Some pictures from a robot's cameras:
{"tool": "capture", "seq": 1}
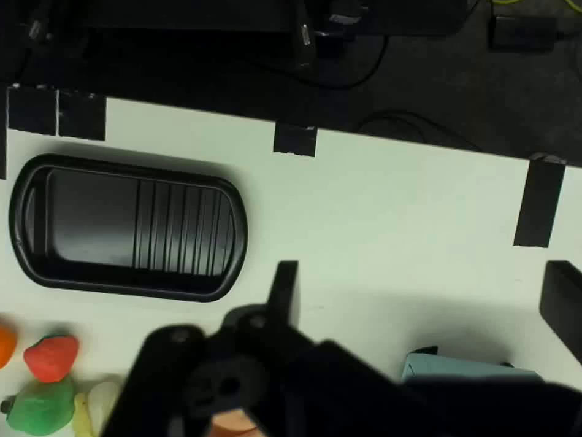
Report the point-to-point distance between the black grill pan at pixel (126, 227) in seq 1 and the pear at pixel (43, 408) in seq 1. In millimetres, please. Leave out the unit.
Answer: 231
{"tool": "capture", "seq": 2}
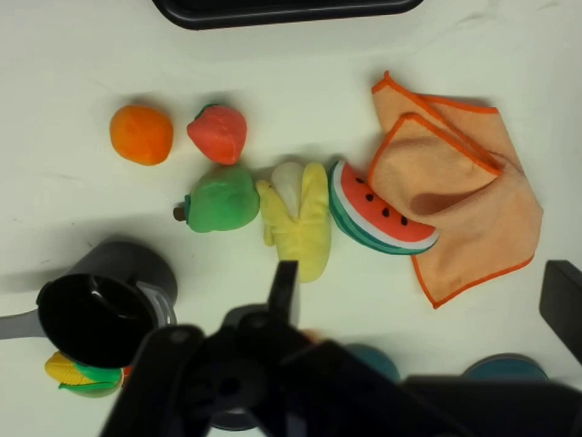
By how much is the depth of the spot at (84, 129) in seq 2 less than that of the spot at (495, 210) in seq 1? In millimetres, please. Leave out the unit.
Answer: 102
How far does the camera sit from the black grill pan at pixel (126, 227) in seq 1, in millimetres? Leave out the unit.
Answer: 554
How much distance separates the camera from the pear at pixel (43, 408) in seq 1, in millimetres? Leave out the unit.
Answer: 551
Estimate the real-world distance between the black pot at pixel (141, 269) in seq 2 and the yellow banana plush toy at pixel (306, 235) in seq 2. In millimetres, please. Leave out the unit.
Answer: 169
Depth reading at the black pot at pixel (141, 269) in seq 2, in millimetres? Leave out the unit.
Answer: 463
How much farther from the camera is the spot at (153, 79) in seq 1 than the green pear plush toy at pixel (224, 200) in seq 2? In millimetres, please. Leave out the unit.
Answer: 877
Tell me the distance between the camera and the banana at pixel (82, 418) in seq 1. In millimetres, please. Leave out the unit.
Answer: 567
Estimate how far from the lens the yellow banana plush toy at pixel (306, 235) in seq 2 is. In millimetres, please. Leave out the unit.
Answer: 442
